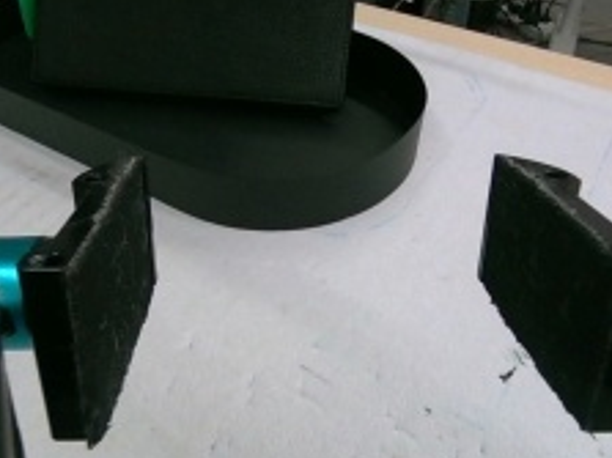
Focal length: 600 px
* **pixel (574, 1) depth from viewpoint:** 163.0 centimeters.
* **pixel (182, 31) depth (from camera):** 33.0 centimeters.
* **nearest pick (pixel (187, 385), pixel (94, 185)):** Pixel (94, 185).
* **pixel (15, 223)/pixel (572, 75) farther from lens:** Pixel (572, 75).
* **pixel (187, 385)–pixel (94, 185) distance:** 12.8 centimeters.
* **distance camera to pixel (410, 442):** 19.6 centimeters.
